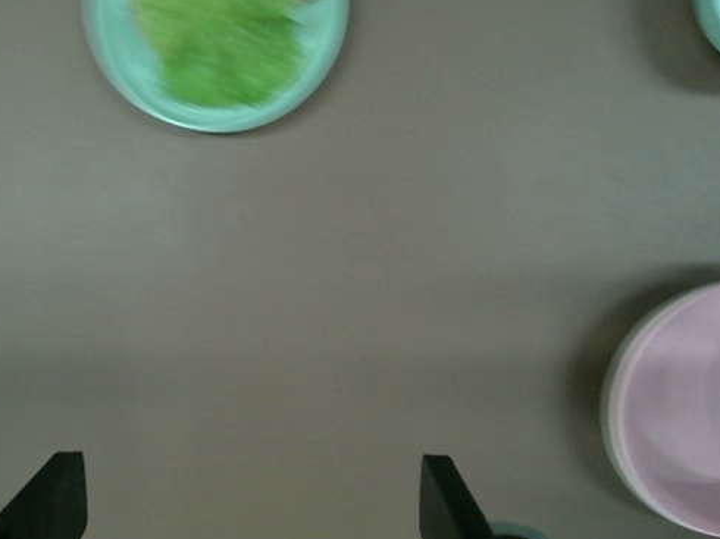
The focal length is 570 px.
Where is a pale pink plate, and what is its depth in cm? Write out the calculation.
Location: (695, 407)
Endpoints: (677, 297), (677, 523)
Apparent size = 523 − 297 = 226 px
True size ≈ 17.4 cm
Distance from the camera = focal length × true size ÷ apparent size = 570 × 17.4 ÷ 226 = 43.9 cm
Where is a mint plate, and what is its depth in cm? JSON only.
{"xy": [328, 3], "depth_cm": 44.0}
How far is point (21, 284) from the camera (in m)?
0.497
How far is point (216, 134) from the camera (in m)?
0.475
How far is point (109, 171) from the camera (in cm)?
48.4
